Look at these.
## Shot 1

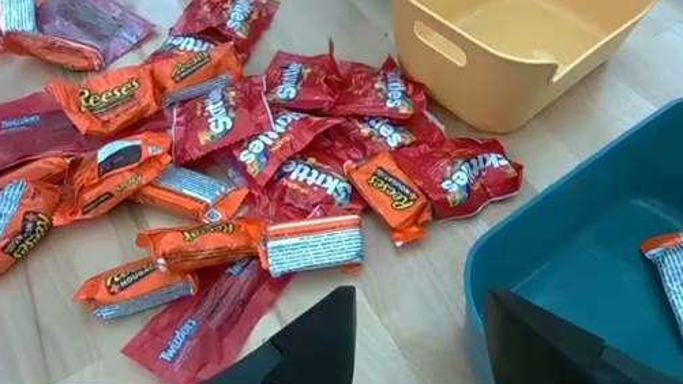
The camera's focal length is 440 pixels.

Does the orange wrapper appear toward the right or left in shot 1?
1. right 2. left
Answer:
2
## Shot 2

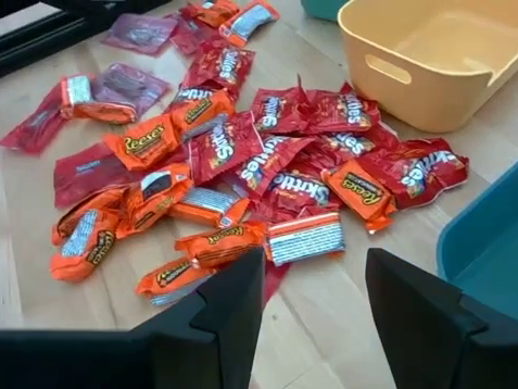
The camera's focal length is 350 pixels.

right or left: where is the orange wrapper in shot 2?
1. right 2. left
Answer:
1
